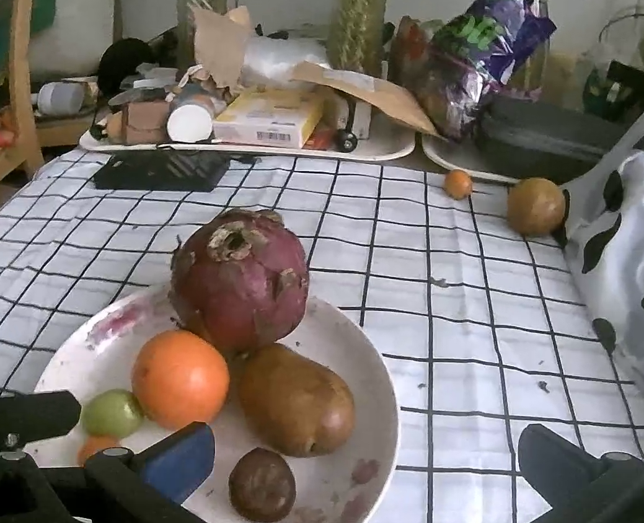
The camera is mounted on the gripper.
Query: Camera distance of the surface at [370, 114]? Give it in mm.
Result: 538 mm
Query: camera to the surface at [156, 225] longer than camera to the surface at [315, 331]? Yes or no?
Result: Yes
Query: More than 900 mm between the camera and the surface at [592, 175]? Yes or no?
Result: No
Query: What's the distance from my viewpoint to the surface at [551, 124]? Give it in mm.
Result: 437 mm
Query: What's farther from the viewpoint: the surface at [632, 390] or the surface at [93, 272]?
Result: The surface at [93, 272]
